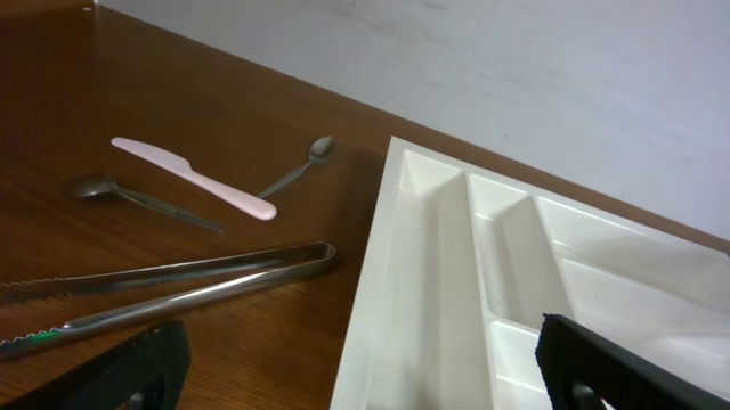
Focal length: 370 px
> How far is the point at x=124, y=32 from me, looking through this camera?
1) 94 cm
2) 159 cm
3) 55 cm
3
> Say whether the point at x=315, y=254 is located less than 20 cm from the camera that shot this.
1) No
2) Yes
1
> I want to know how far the point at x=291, y=287 is from the camera.
1) 16 cm
2) 29 cm
2
